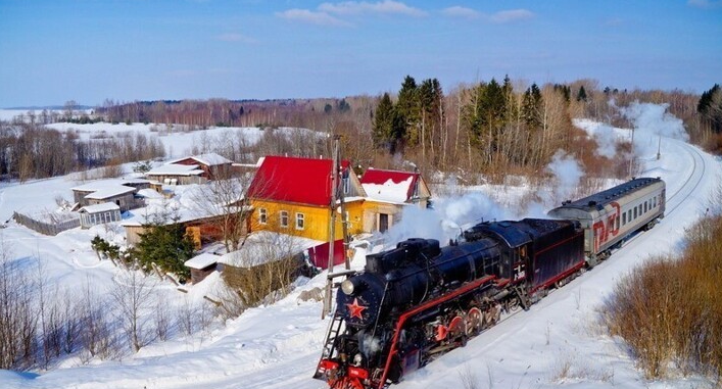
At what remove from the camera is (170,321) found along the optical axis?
935 inches

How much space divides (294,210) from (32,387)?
22.2 meters

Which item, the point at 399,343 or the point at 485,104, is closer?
the point at 399,343

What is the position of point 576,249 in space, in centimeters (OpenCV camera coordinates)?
(863, 221, 2085)

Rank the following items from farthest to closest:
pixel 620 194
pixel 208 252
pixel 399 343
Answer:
pixel 208 252, pixel 620 194, pixel 399 343

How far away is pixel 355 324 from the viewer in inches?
472

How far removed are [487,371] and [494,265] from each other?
413cm

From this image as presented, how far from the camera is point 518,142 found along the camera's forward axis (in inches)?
2205

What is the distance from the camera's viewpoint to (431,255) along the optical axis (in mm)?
14081

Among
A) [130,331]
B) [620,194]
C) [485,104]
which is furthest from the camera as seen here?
[485,104]

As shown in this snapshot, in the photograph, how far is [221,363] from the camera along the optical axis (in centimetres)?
1269

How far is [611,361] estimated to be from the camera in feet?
42.6

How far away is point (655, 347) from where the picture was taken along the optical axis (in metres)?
11.9

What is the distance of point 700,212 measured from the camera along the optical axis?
32427 millimetres

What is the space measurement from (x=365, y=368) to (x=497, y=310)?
594cm

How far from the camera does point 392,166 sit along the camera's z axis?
5681cm

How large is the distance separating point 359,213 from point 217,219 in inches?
364

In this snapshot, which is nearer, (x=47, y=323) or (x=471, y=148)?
(x=47, y=323)

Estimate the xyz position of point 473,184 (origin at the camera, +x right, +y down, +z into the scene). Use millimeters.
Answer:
(10642, -968, 49265)

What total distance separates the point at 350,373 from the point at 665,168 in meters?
57.4

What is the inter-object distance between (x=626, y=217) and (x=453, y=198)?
38.7 ft

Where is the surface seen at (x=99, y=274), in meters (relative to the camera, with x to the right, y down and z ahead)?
(-17.37, 5.29, 34.34)
